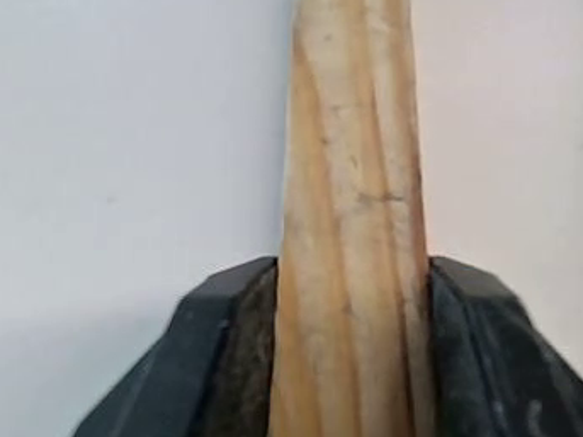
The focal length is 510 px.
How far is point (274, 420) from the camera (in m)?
0.088
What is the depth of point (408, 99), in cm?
10.7
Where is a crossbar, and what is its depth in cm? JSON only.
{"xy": [349, 80], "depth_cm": 10.8}
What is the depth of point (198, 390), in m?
0.062
